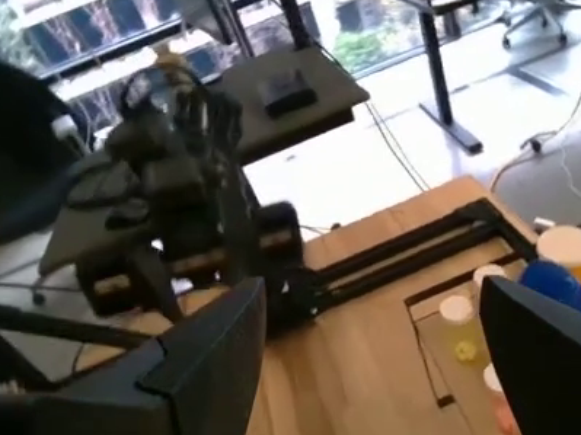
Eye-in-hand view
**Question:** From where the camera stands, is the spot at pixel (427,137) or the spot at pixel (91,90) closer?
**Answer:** The spot at pixel (427,137)

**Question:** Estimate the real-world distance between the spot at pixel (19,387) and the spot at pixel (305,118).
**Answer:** 0.681 m

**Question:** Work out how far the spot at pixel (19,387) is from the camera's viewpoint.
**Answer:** 0.695 m

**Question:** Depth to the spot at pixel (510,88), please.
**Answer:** 2.806 m

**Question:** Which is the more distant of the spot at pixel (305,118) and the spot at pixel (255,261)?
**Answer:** The spot at pixel (305,118)

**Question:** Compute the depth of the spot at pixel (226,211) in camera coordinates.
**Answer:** 0.421 m

